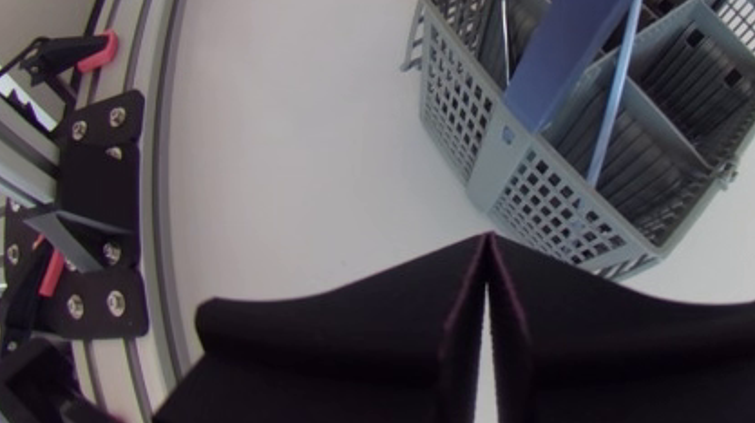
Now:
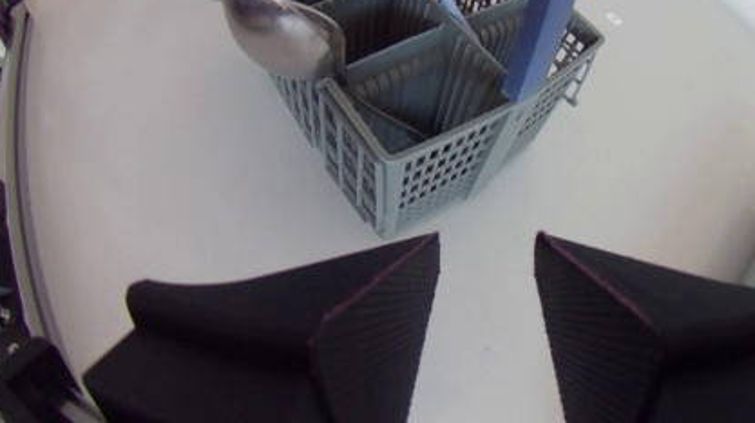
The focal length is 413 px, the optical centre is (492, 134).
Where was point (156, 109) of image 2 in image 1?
[367, 72]
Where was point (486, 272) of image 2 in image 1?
hidden
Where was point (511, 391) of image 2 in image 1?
out of view
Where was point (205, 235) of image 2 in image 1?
[410, 238]
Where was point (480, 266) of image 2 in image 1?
hidden
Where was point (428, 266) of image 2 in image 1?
on the gripper
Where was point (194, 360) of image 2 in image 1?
on the gripper
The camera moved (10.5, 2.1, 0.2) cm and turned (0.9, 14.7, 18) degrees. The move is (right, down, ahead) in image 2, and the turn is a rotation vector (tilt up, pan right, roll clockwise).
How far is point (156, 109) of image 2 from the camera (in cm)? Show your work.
Match in image 1: (367, 72)
Lens distortion: too large to triangulate
Estimated depth ≈ 25.1 cm
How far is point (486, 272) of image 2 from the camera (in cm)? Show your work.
Match in image 1: hidden, so can't triangulate
Estimated depth ≈ 25.9 cm
